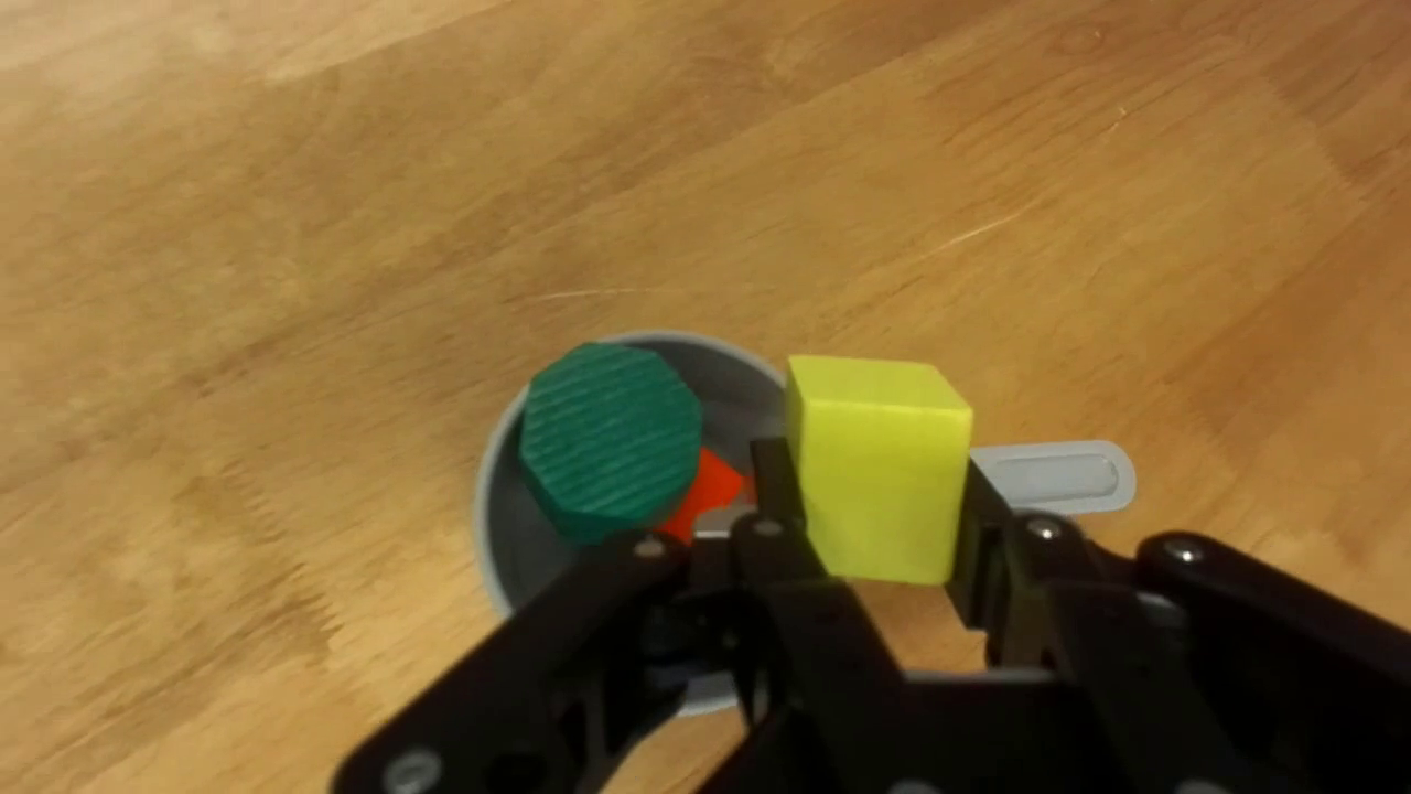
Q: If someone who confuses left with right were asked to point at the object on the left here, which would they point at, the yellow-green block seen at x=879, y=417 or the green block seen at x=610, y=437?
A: the yellow-green block
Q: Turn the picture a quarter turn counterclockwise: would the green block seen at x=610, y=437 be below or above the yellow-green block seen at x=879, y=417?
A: below
